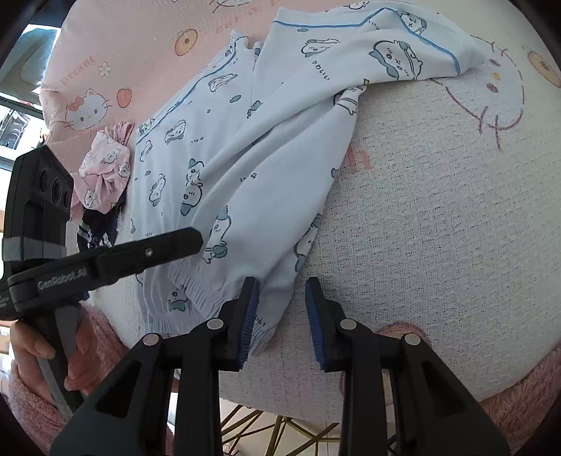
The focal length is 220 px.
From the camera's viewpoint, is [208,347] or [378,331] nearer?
[208,347]

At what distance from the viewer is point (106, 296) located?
311 millimetres

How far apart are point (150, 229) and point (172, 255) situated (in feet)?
0.347

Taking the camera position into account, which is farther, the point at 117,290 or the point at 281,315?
the point at 117,290

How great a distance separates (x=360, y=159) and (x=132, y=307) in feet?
1.061

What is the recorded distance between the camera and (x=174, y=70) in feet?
0.964

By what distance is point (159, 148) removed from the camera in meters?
0.222

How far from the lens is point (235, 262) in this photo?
133 mm

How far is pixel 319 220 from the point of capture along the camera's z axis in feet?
0.416

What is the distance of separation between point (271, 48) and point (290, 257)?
0.192 meters

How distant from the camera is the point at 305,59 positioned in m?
0.130

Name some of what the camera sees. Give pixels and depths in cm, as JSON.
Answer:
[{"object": "blanket", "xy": [421, 209], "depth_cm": 9.7}, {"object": "pink patterned garment", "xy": [105, 171], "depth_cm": 28.2}]

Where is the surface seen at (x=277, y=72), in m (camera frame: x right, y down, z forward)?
(-0.002, -0.136, 0.145)

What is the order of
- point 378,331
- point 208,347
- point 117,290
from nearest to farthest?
point 208,347 → point 378,331 → point 117,290

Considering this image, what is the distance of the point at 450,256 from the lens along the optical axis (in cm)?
8.5

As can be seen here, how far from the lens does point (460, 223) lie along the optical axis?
83mm

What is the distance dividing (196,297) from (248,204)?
3.22 inches

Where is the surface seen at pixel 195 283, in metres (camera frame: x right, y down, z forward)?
(-0.062, 0.037, 0.149)
